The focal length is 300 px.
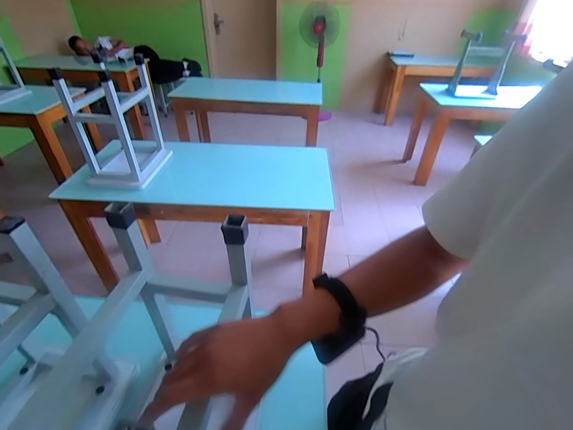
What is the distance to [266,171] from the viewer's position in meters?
1.775

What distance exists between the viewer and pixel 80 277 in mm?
1865

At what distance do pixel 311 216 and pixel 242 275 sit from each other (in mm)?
773

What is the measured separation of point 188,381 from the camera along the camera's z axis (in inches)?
11.65

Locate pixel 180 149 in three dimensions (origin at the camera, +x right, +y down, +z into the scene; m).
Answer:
(-0.547, -0.339, 1.559)

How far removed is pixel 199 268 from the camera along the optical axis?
203.0 centimetres

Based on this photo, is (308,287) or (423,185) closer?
(308,287)

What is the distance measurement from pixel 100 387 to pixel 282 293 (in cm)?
114.8

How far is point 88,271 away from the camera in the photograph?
1.909m

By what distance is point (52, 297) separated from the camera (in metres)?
0.453

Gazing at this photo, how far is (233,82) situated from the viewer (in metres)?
2.654

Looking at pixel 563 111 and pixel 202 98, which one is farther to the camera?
pixel 202 98

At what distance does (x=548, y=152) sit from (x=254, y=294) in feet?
5.102

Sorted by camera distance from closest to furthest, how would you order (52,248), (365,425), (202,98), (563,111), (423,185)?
1. (563,111)
2. (365,425)
3. (52,248)
4. (202,98)
5. (423,185)

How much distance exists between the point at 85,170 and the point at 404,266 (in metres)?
1.404

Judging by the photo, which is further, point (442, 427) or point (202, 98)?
point (202, 98)

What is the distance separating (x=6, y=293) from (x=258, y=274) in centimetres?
130.2

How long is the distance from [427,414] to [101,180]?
138.4 cm

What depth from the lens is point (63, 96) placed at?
3.520 feet

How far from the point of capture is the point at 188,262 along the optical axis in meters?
2.012

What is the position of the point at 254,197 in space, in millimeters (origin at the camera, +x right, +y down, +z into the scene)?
(-192, -105, 1813)

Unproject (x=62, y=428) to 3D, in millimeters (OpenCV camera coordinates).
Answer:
(-394, 375, 534)

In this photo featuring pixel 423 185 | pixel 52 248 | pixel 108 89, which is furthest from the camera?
pixel 423 185
